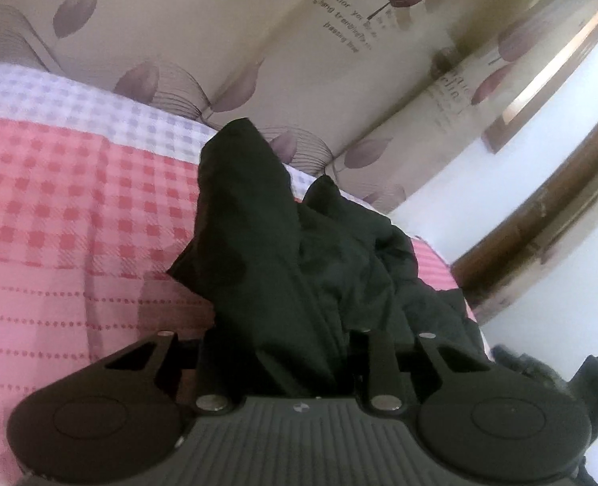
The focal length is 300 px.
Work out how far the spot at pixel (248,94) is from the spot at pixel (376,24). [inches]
7.5in
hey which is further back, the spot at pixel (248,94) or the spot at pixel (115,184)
The spot at pixel (248,94)
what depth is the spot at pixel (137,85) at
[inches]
12.1in
